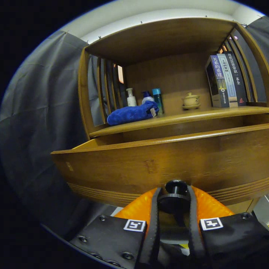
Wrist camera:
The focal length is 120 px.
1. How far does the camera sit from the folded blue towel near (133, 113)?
I'd say 0.431 m.
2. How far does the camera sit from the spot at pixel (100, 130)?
I'd say 0.406 m.
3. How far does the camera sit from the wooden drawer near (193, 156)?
I'd say 0.126 m.
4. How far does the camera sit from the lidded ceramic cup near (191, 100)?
I'd say 0.471 m.
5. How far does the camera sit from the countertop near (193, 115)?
I'd say 0.263 m.
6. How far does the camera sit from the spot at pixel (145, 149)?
I'd say 0.147 m.
